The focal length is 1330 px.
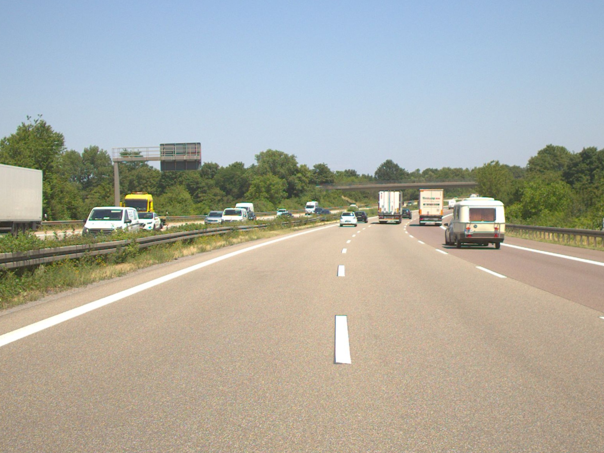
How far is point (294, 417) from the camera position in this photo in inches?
392

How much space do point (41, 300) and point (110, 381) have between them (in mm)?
11595

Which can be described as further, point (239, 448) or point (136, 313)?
point (136, 313)

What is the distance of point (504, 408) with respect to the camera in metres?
10.4

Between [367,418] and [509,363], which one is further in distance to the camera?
[509,363]

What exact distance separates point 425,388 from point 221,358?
288cm

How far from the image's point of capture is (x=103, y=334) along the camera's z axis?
53.8ft

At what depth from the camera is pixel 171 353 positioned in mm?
14159

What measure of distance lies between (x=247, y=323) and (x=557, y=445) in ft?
30.9

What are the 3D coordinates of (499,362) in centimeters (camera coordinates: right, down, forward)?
(201, 138, 1355)

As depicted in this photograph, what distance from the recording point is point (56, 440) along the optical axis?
884 centimetres

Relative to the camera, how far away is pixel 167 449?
8.55m

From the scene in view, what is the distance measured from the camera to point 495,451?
853 centimetres

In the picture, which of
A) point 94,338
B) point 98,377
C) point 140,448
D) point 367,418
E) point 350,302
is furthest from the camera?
point 350,302

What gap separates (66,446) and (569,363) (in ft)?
21.1

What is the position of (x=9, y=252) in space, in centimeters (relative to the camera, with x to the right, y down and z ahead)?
(-535, 48, 2446)

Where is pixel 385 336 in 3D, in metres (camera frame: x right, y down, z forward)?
(1.01, 1.32, 16.15)

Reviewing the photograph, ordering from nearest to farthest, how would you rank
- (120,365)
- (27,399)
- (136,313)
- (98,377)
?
(27,399) < (98,377) < (120,365) < (136,313)

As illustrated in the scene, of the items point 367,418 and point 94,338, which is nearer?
point 367,418

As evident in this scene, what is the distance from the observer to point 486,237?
54.3 m

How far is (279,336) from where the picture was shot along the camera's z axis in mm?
16065

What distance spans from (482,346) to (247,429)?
6.31m

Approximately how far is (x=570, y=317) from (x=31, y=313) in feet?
25.9
